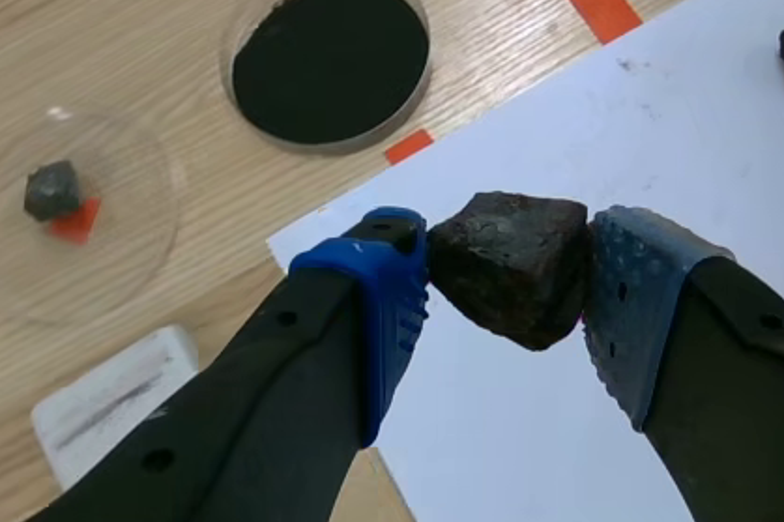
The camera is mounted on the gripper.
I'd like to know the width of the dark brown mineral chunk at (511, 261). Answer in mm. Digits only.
31
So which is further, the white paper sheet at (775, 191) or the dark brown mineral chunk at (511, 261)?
white paper sheet
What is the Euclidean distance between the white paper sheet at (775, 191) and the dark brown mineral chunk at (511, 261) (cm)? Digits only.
19.2
